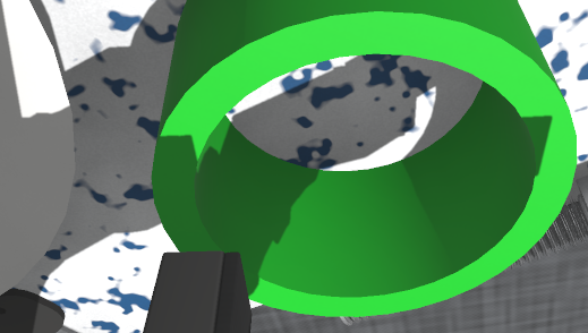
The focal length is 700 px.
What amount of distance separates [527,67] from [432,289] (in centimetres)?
7.1

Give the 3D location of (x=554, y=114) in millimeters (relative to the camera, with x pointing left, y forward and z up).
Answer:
(-54, 140, 11)

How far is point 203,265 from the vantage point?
0.108 m

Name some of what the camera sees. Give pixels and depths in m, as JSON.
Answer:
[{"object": "key", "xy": [31, 321], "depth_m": 0.262}]

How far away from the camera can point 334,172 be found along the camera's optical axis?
0.708 ft

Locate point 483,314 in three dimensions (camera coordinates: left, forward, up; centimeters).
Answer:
(-7.7, 27.7, -6.0)

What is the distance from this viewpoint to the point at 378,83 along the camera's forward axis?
194 millimetres

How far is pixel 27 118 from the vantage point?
0.587 ft

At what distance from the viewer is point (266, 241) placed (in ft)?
0.609

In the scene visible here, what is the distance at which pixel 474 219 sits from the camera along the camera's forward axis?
0.180m

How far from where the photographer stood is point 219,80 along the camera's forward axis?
134 millimetres

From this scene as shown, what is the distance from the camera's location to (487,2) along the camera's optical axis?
0.451 ft
